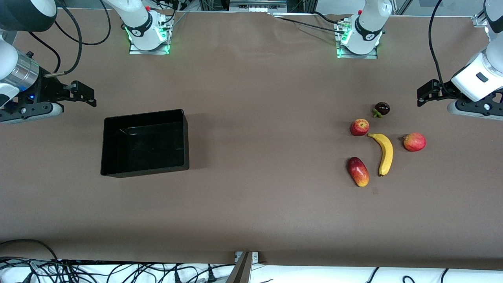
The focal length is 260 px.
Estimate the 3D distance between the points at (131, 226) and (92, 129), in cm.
47.1
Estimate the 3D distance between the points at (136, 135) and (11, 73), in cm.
64.1
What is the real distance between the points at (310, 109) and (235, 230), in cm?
61.6
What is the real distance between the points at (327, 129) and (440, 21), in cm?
87.2
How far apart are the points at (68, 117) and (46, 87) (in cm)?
68.2
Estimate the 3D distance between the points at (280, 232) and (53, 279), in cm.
85.9
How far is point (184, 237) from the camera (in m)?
0.986
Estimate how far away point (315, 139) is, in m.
1.115
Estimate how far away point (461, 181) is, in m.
1.055
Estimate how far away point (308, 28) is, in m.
1.306
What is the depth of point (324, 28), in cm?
130.0
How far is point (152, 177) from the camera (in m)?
1.063
